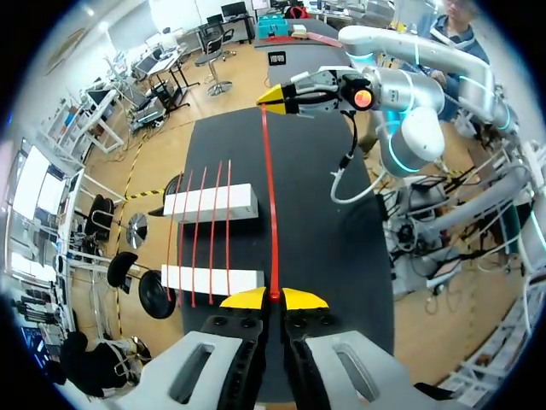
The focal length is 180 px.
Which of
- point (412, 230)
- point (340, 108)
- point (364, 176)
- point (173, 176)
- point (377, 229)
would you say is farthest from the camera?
point (173, 176)

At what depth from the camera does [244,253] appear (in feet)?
1.733

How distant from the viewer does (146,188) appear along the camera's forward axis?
1604 millimetres

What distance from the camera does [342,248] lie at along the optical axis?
50.8cm

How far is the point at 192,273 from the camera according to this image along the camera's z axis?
40.6 centimetres

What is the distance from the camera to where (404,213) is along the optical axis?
3.286ft

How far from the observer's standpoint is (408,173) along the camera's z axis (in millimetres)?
320

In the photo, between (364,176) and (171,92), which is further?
(171,92)

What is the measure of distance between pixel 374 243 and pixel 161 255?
161.8cm

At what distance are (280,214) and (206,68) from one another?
348.3cm

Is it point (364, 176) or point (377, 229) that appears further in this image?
point (364, 176)

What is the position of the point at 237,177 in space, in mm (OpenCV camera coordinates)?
(-138, -120, 615)

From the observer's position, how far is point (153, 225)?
4.772ft

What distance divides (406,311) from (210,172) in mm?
1640

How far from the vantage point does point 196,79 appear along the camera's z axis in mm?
2263

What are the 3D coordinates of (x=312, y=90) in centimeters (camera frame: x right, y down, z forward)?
(5.5, -18.9, 23.2)

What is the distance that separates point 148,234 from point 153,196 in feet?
1.302

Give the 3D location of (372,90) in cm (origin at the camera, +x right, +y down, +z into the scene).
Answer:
(17.2, -21.9, 23.8)

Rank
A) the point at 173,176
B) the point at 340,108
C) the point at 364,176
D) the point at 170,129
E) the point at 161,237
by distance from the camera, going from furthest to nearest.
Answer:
the point at 170,129 → the point at 173,176 → the point at 161,237 → the point at 364,176 → the point at 340,108

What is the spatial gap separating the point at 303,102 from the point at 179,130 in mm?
2171

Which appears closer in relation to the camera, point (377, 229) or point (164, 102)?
point (377, 229)

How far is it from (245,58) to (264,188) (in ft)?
10.642

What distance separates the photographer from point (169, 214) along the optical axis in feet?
1.548
